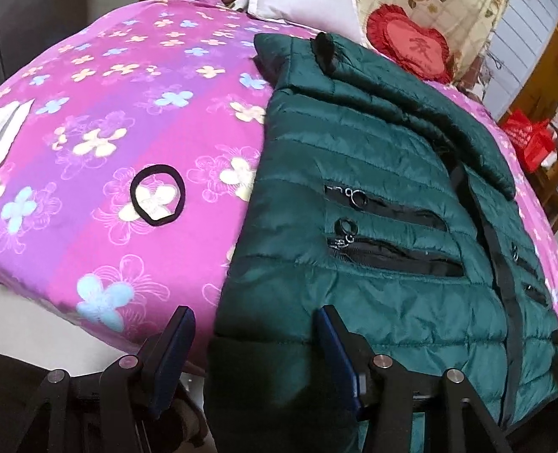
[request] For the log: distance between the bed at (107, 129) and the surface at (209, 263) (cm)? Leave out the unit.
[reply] 16.3
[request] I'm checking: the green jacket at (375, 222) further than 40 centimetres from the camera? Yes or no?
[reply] no
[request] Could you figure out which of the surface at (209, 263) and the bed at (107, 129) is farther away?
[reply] bed at (107, 129)
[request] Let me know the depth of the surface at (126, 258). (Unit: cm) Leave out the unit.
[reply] 13.2
